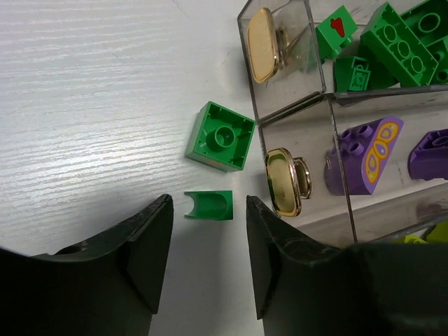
Q1. To get the green brick at pixel (393, 42) out of the picture by the longest sideways route, do I slide it left or right?
A1. Left

Q2. If the small dark green lego at pixel (352, 73) were dragged vertically to the bottom of the photo, would the bottom-left quarter contain it?
A2. No

